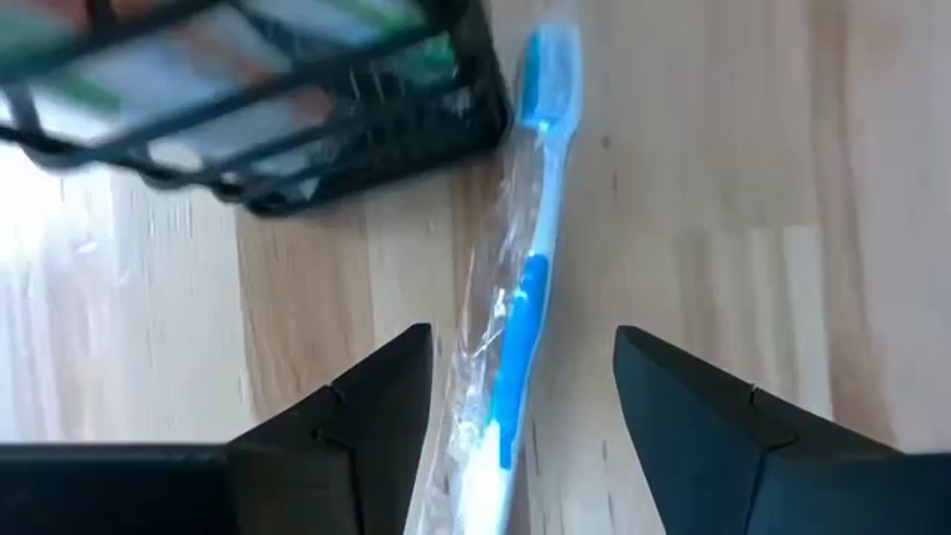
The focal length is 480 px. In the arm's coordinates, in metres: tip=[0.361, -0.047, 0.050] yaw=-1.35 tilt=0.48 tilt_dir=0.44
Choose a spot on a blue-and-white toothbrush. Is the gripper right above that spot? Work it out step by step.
Blue-and-white toothbrush: pixel (523, 297)
Going straight down, the gripper lands at: (525, 351)
Gap right in the image ≈ 0.000 m
Gap up in the image ≈ 0.015 m
Image right, in the arm's axes = (cos(yaw), sin(yaw)) = (cos(-1.35), sin(-1.35)) = (0.219, -0.976)
Image up, in the arm's axes = (-sin(yaw), cos(yaw)) = (0.976, 0.219)
Move = gap right × image right + gap up × image up = 0.000 × (0.219, -0.976) + 0.015 × (0.976, 0.219) = (0.015, 0.003) m
Goal = tip + move = (0.361, -0.047) + (0.015, 0.003) = (0.376, -0.044) m
Length of the move = √(0.015² + 0.003²) = 0.015 m
Lined up (within 0.02 m)? 0.015 < 0.02, so yes
